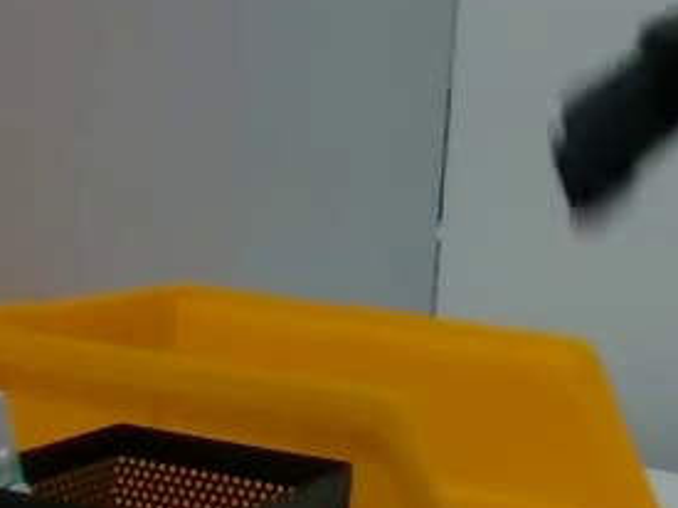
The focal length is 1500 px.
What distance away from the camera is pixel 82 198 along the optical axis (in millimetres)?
665

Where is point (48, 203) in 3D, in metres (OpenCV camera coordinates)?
(-0.121, -0.021, 0.647)

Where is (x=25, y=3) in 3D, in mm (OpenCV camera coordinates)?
(-126, -102, 625)

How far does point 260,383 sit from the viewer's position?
43.9cm

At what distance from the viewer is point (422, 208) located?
926mm

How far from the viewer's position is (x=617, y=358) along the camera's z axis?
36.25 inches

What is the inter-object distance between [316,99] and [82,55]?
0.606ft

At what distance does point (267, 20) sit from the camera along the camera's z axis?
0.767m

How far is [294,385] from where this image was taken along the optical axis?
433 millimetres

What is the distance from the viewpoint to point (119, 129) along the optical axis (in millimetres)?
680

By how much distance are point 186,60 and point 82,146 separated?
0.079 m

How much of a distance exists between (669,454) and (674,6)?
27.7 centimetres

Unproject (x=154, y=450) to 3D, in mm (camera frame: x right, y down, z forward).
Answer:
(-49, 53, 413)

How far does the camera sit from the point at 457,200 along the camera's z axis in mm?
941

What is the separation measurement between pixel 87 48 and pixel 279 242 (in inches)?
7.04

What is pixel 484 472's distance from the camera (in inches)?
21.55
